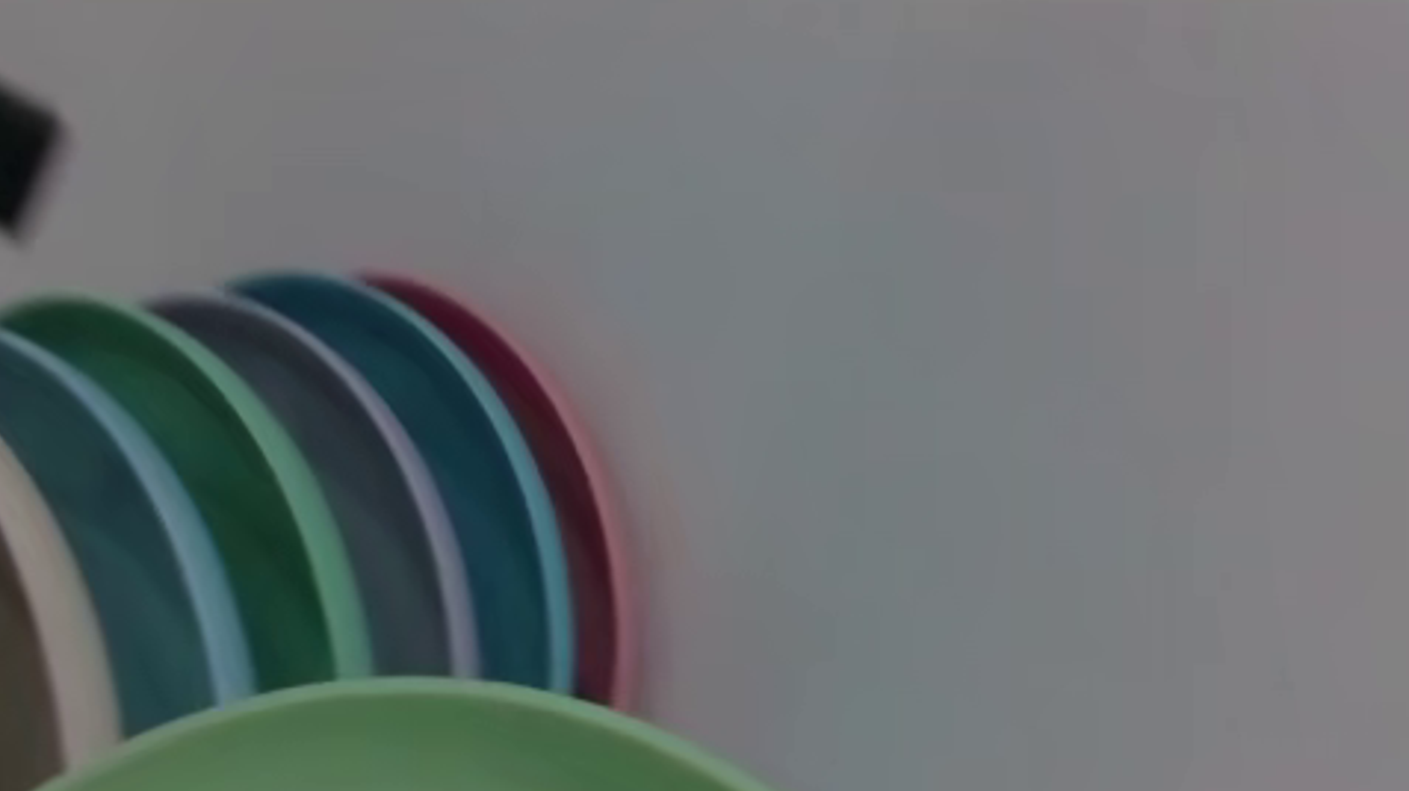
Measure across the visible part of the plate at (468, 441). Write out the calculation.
True size: about 13.3 cm
Opposite edges: (323, 278), (572, 659)
Size in pixels = sqrt((572 - 323)^2 + (659 - 278)^2) = 455 px
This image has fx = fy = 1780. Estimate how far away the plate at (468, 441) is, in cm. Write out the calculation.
Depth = focal length * true size / size in pixels = 1780 * 13.3 / 455 = 52.0 cm
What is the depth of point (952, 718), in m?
0.463
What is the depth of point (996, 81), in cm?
42.4
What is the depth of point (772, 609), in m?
0.489
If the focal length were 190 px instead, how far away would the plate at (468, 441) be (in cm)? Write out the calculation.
Depth = focal length * true size / size in pixels = 190 * 13.3 / 455 = 5.6 cm
